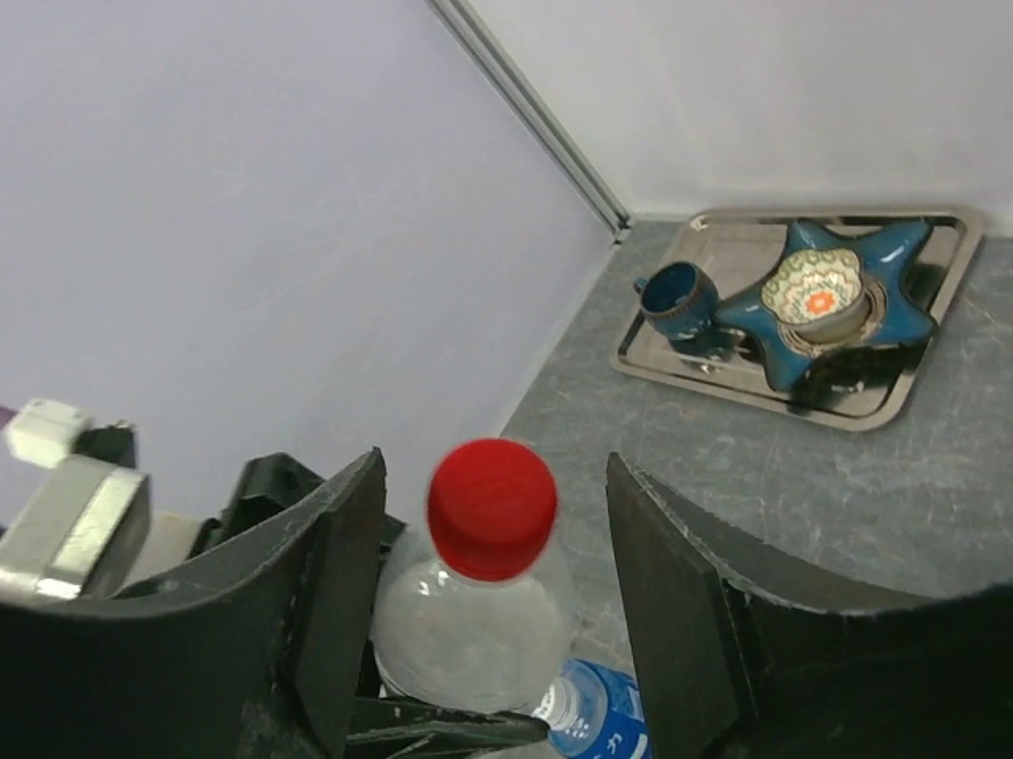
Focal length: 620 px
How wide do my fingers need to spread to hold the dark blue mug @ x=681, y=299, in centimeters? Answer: 8.6cm
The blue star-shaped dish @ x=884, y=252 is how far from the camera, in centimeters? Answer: I'd estimate 59.5cm.
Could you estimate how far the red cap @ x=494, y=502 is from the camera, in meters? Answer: The camera is 0.146m from the red cap @ x=494, y=502.
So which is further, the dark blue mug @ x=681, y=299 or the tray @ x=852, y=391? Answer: It would be the dark blue mug.
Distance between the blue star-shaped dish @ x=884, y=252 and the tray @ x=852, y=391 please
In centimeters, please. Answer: Straight line: 14.0cm.
